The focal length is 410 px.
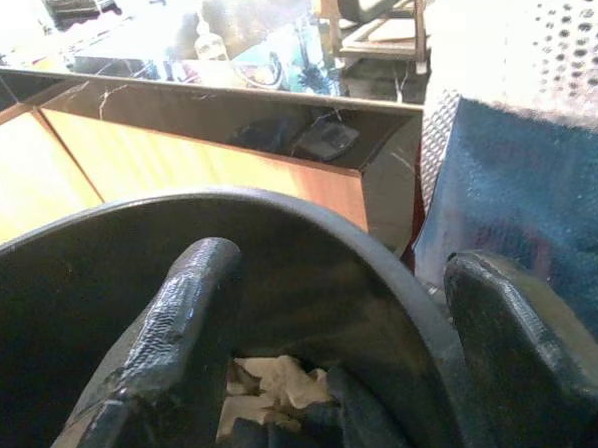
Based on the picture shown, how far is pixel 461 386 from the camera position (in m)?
0.100

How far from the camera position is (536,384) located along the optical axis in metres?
0.063

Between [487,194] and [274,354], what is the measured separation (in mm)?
191

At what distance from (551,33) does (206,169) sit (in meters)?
0.649

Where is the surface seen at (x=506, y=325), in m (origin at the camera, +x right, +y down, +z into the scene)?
(0.037, 0.018, 0.072)

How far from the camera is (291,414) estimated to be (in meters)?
0.259

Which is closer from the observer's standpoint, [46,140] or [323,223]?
[323,223]

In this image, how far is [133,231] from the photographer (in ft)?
0.797

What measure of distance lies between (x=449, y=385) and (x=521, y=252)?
21.7 cm

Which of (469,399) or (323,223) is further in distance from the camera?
(323,223)

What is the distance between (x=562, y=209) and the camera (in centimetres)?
24.1

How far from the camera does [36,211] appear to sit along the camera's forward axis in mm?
1062

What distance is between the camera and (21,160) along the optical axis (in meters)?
1.017

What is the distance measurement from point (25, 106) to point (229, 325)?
1.192m

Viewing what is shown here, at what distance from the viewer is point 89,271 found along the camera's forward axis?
25.5 cm

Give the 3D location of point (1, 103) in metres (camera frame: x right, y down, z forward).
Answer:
(-0.730, -0.297, 1.004)

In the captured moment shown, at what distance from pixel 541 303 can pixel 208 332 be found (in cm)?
5.8

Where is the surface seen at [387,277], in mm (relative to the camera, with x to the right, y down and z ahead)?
(31, 19, 143)

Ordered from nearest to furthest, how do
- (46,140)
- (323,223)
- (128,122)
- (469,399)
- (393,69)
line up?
(469,399), (323,223), (393,69), (128,122), (46,140)

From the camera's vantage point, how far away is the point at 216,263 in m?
0.084

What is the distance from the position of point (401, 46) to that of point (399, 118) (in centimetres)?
9.8

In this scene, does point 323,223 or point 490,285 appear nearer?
point 490,285

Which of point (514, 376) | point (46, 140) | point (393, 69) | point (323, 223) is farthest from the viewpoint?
point (46, 140)
